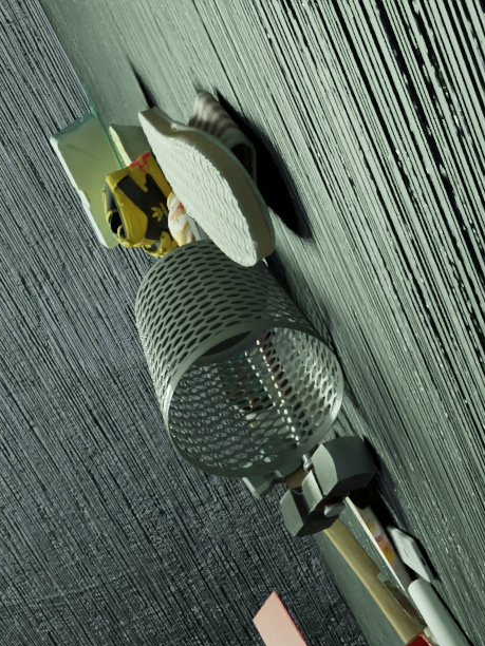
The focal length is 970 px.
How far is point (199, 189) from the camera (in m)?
0.743
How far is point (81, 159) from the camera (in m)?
1.257
